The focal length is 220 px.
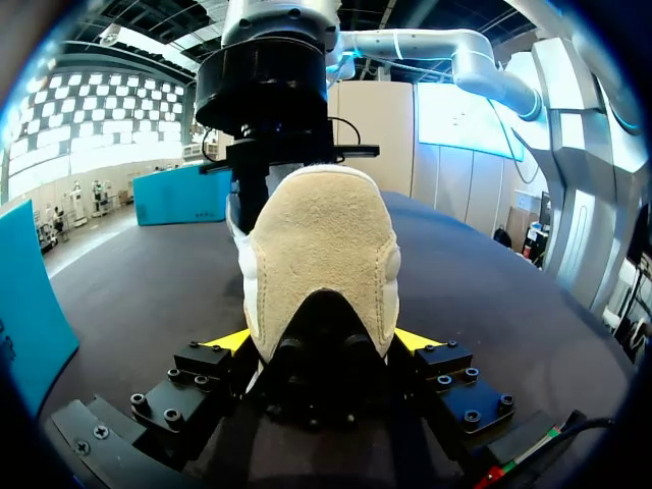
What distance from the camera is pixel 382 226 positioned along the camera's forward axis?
0.09 metres

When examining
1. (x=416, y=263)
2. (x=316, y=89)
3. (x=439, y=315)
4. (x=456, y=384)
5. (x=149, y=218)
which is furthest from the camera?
(x=149, y=218)

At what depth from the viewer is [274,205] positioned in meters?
0.09

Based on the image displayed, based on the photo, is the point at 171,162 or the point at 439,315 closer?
the point at 439,315

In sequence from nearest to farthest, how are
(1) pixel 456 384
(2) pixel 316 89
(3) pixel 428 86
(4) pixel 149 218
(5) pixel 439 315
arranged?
(1) pixel 456 384, (2) pixel 316 89, (5) pixel 439 315, (4) pixel 149 218, (3) pixel 428 86

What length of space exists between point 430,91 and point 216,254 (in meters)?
2.25

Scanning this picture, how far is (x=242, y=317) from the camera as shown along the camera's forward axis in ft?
0.56

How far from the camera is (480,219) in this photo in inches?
85.78

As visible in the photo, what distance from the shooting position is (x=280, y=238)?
84mm

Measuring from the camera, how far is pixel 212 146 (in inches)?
145.41

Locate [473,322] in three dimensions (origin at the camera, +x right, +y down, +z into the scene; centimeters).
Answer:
(13.9, 6.8, 15.8)

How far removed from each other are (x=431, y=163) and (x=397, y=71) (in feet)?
13.89

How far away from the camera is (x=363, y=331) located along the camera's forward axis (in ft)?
0.25

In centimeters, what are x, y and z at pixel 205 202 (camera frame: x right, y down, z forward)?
(-27.8, -11.1, 44.1)

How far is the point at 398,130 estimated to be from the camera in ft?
6.21

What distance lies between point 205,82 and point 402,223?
466mm

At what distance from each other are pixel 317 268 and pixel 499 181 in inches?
116.14

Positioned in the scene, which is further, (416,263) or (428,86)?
(428,86)

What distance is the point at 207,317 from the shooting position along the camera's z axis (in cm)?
16.5

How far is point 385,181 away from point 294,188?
7.461 ft

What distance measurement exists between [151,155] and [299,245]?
21.485 feet

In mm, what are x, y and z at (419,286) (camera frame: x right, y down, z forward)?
(105, 41, 221)
